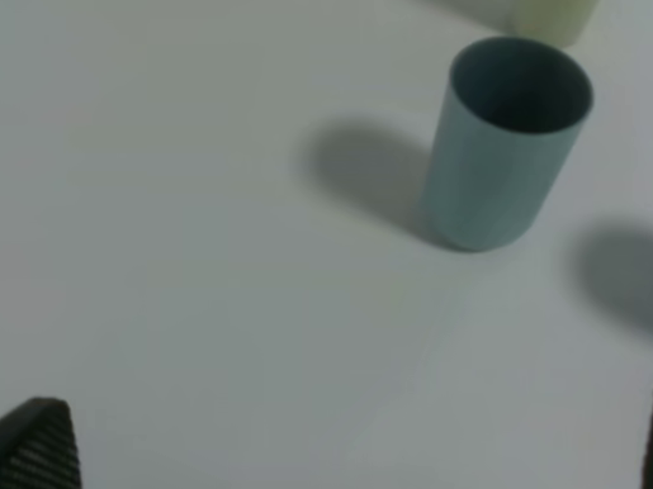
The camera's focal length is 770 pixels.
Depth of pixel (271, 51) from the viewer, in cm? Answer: 52.7cm
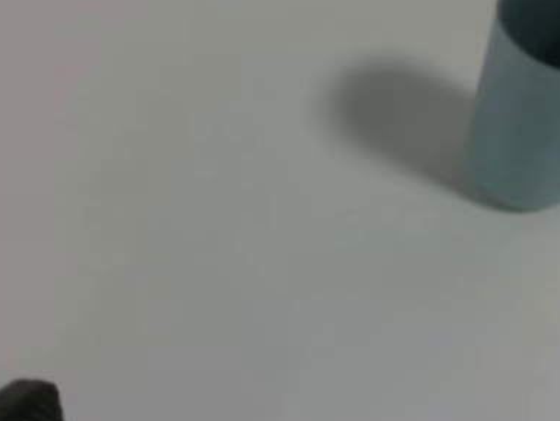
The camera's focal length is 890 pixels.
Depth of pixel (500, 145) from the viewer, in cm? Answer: 38.6cm
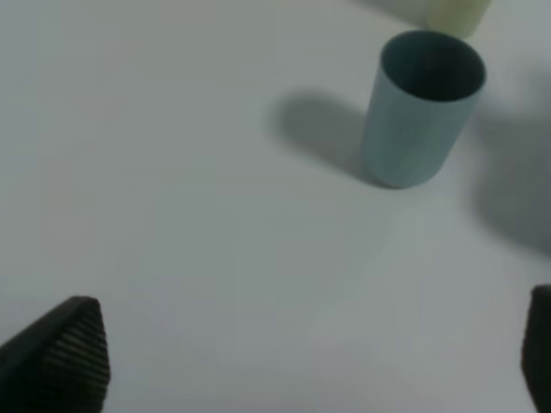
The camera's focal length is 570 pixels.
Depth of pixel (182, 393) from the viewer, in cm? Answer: 31.4cm
